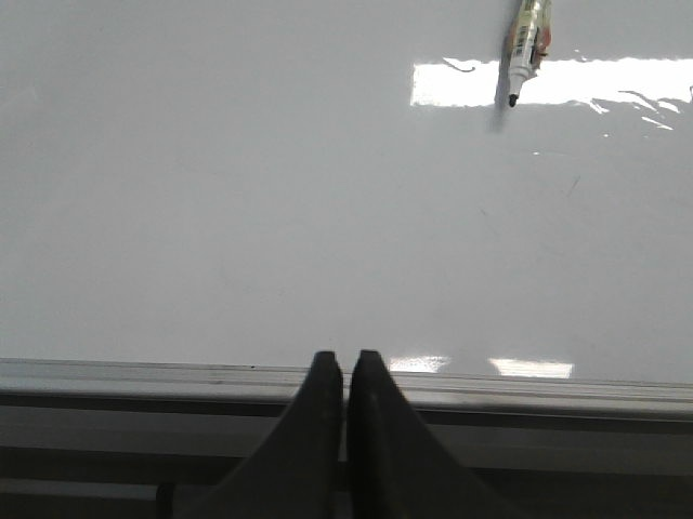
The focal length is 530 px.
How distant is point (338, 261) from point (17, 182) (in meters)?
0.218

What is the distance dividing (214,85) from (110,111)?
7.3 cm

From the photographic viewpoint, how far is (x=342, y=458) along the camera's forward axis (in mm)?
102

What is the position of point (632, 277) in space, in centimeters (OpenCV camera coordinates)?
(17.9, 2.5, 33.7)

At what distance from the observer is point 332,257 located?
33.9cm

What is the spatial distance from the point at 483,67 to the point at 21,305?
342 mm

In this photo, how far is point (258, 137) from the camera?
1.195 feet

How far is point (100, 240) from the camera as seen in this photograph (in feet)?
1.125

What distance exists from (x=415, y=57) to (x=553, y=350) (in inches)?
8.63

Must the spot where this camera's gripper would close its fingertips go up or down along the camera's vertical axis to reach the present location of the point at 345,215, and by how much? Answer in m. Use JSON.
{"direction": "up", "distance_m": 0.048}

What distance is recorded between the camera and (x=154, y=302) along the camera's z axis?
1.086ft

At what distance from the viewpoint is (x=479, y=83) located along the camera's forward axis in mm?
377

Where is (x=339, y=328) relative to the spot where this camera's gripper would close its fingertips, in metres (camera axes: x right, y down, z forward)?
(-0.004, 0.022, 0.210)

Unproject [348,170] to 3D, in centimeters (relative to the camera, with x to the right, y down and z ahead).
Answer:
(0.1, -4.5, 35.7)

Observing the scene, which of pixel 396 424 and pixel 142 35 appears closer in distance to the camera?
pixel 396 424

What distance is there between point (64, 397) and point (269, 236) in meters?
0.152

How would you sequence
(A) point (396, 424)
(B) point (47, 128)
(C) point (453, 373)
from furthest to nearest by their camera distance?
(B) point (47, 128) → (C) point (453, 373) → (A) point (396, 424)

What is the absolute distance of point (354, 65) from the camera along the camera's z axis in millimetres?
381

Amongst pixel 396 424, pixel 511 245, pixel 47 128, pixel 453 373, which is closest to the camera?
pixel 396 424

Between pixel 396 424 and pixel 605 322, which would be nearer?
pixel 396 424

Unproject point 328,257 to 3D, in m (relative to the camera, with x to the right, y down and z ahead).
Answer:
(-0.012, 0.013, 0.339)

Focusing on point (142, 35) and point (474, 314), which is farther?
point (142, 35)

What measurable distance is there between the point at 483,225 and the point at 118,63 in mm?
278

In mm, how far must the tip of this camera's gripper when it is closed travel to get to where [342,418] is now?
17

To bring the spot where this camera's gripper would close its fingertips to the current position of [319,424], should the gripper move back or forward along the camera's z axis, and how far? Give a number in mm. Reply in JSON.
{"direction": "back", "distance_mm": 34}

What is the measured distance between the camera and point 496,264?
0.338 metres

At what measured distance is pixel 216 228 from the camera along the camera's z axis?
0.345 m
